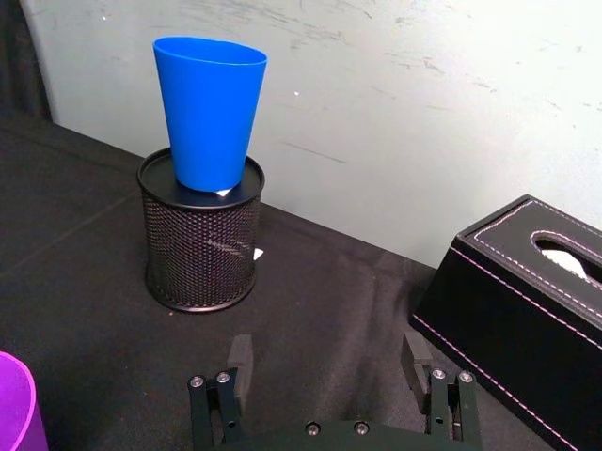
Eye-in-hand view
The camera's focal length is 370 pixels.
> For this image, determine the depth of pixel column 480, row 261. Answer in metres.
0.24
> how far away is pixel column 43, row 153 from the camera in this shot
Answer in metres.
0.41
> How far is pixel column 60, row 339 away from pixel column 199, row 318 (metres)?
0.09
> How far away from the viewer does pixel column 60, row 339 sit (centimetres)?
24
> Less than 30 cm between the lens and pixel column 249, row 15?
No.
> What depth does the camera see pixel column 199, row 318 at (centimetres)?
27
